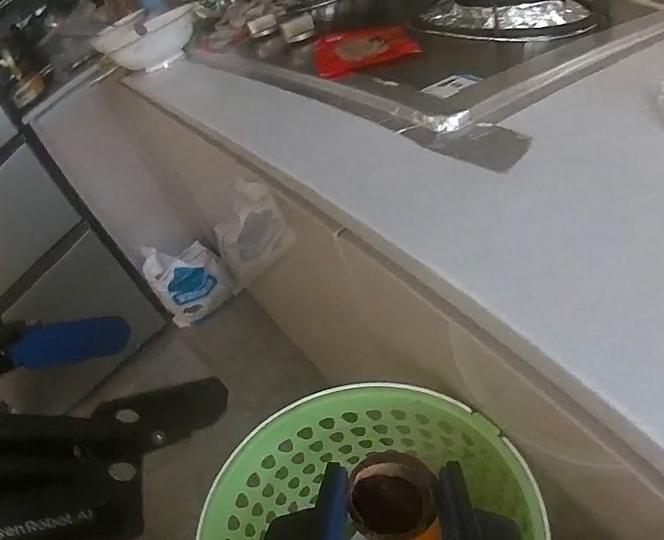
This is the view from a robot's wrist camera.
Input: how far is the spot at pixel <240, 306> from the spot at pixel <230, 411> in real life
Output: 36.9 centimeters
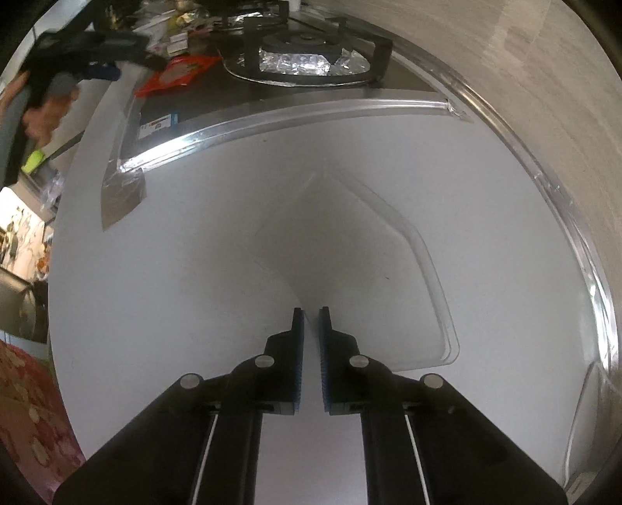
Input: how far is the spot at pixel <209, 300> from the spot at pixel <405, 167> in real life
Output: 18.0 centimeters
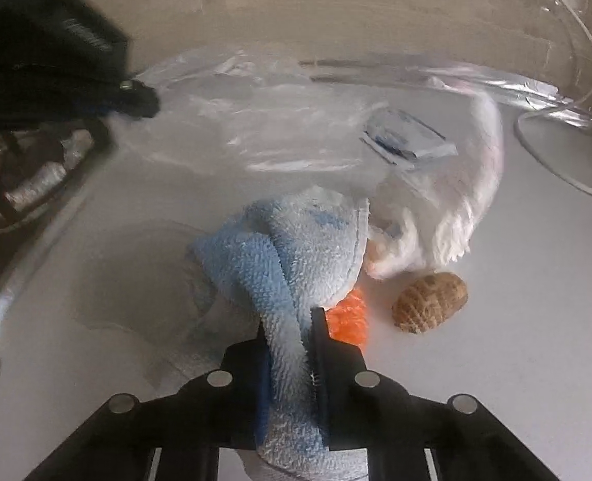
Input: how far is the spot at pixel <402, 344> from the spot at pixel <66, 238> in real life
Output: 29.6 centimeters
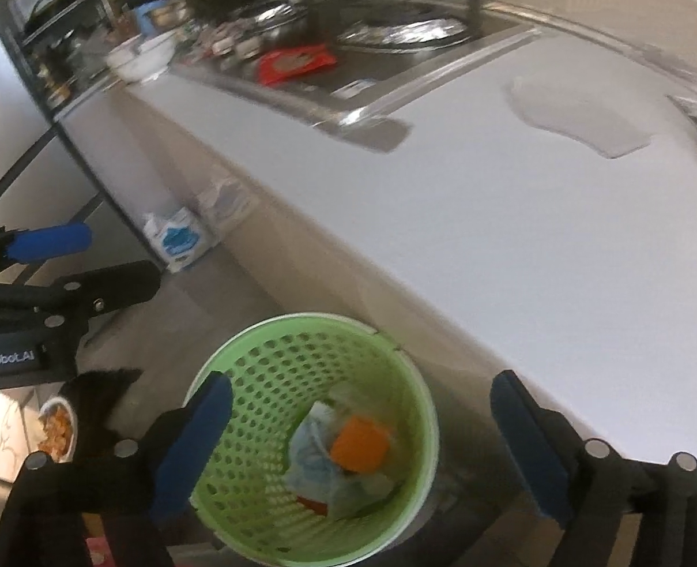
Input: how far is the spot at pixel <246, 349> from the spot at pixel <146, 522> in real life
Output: 34.4 centimeters
